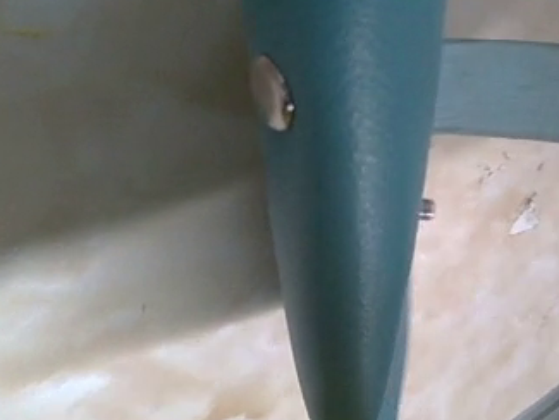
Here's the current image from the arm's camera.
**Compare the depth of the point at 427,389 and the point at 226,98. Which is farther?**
the point at 427,389

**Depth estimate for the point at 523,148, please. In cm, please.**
roughly 19.0 cm

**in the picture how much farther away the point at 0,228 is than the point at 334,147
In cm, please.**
roughly 4.3 cm

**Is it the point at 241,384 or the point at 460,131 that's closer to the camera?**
the point at 460,131

